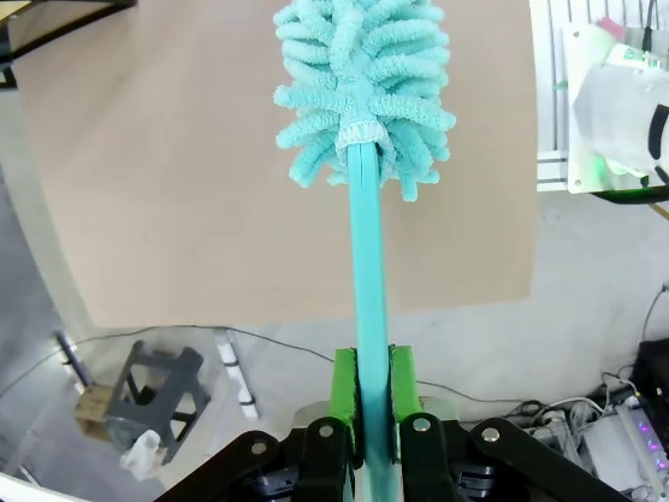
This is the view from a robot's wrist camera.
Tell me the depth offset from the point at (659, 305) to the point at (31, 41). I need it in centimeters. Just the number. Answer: -104.9
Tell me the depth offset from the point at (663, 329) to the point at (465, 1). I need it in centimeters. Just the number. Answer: -113.9
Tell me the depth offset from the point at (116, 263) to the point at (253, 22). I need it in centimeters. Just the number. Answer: -13.7
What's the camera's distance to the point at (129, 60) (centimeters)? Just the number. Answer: 40.5
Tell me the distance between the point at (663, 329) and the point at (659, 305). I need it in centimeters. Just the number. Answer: 15.0
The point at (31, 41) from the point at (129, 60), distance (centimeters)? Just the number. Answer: 15.6
